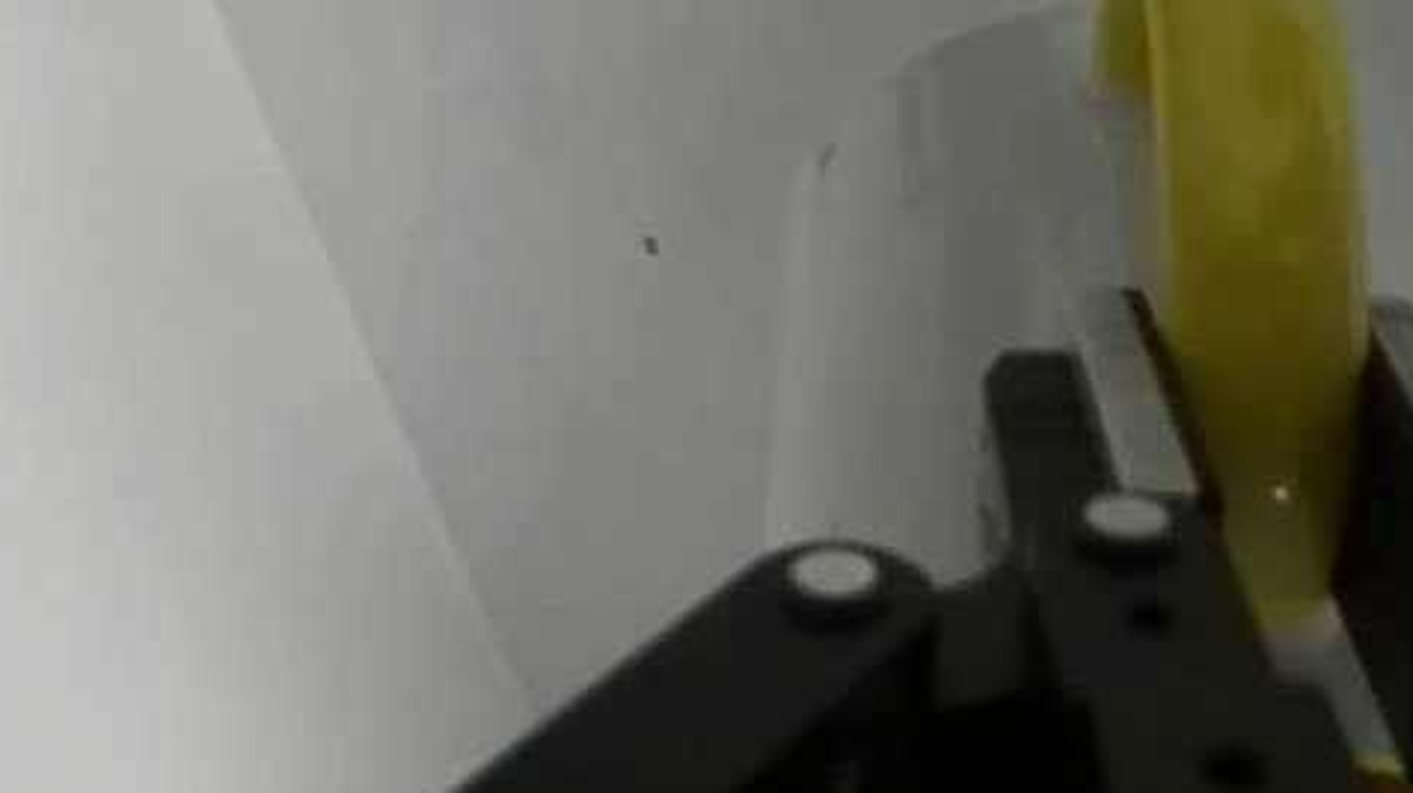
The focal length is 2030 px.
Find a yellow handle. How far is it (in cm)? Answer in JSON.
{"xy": [1221, 51], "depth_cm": 16.1}
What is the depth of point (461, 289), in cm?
52.7
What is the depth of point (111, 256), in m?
0.527
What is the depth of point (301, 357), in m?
0.551
